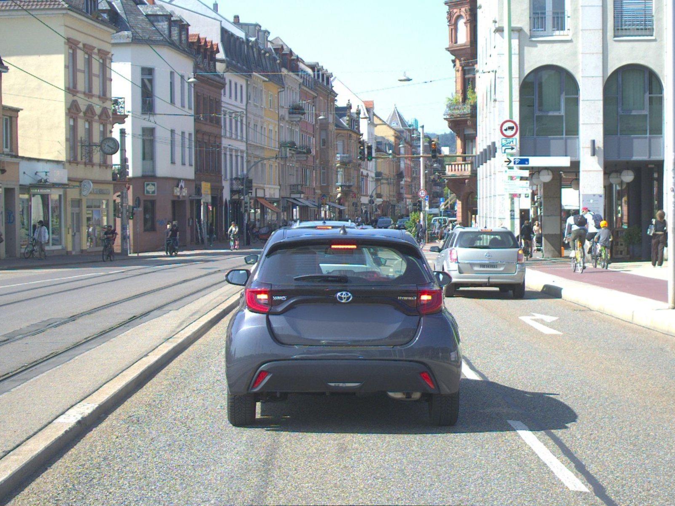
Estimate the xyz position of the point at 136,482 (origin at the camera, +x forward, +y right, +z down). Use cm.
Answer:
(848, -118, 133)

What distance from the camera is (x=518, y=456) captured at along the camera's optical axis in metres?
9.51

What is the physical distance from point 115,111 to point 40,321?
185 ft

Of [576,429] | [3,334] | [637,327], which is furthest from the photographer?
[637,327]

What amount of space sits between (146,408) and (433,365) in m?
2.65

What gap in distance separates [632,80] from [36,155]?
2847cm

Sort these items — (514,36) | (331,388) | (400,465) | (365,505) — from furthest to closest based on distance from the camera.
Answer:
(514,36) → (331,388) → (400,465) → (365,505)

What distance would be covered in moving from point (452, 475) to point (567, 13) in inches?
1884

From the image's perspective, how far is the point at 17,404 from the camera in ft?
38.2

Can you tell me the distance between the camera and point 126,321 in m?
21.8

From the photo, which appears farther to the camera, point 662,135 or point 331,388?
point 662,135

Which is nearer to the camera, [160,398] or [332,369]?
[332,369]

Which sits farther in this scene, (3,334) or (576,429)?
(3,334)

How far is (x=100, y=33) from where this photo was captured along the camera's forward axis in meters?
74.6

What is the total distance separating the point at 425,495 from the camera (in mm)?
8181

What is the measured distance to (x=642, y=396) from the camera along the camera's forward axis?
12887mm

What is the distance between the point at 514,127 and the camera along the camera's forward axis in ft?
150

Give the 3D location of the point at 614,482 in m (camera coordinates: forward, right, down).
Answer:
(8.68, 1.66, 1.37)

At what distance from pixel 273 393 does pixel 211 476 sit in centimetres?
163

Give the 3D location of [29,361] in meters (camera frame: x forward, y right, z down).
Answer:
(15.30, -3.25, 1.14)

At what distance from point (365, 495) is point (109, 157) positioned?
69.3 meters

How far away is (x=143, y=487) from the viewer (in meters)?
8.40

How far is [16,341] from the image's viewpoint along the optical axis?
18368mm
